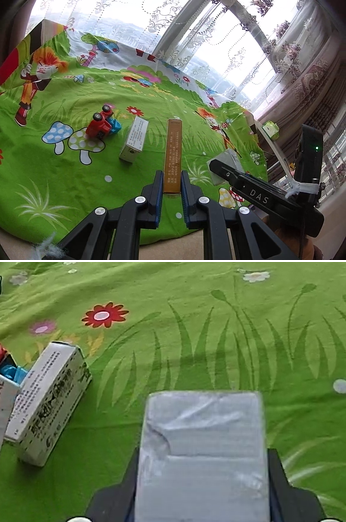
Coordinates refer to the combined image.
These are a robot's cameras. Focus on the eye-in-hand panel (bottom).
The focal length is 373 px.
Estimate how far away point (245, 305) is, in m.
0.27
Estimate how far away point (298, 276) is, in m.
0.29
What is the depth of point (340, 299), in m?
0.26
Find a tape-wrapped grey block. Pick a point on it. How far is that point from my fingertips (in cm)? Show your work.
Where the fingertips would meet: pixel (210, 462), depth: about 12.9 cm
Tape-wrapped grey block: pixel (202, 462), depth: about 9.1 cm
Ahead = object depth - fingertip depth = 9.1 - 12.9 = -3.8 cm
Right of the fingertips: about -0.2 cm
Down from the fingertips: about -1.1 cm
Distance = sqrt(ahead^2 + right^2 + down^2) = sqrt((-3.8)^2 + (-0.2)^2 + (-1.1)^2) = 4.0 cm
